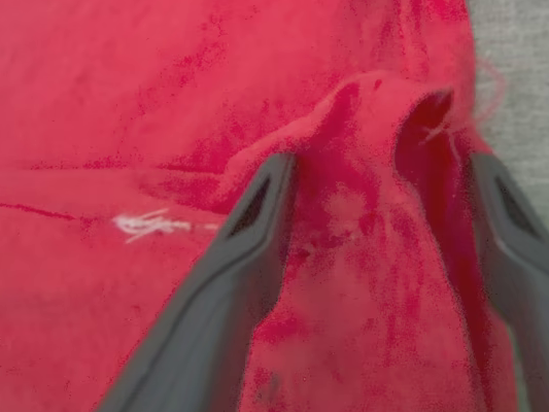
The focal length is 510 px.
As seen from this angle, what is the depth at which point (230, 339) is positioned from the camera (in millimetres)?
76

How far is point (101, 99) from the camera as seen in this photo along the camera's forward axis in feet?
0.507

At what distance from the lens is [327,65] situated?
0.113 metres

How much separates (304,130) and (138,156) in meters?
0.055

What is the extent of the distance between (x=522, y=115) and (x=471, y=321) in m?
0.043

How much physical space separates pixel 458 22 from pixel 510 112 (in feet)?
0.082

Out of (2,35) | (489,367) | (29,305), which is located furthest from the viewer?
(2,35)

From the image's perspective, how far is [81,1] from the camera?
17.4 cm

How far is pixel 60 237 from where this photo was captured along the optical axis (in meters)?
0.136

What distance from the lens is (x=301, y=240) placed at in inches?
4.40

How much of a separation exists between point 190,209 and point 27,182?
57 millimetres

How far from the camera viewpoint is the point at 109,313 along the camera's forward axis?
0.420 feet

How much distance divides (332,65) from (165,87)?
0.174 feet

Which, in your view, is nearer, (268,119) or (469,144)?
(469,144)

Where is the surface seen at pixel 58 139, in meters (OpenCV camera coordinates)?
(-0.062, -0.020, 0.158)

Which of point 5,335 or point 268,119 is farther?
point 5,335

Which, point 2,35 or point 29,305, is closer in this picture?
point 29,305

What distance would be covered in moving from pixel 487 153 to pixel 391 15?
0.042 metres

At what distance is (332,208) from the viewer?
10.8cm

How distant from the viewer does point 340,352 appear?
0.345 ft

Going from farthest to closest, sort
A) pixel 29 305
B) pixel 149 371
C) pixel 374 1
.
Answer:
pixel 29 305 > pixel 374 1 > pixel 149 371

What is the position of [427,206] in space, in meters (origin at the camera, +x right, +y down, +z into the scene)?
(0.031, 0.000, 0.100)

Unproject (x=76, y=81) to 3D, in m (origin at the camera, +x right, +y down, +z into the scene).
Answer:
(-0.059, -0.038, 0.162)
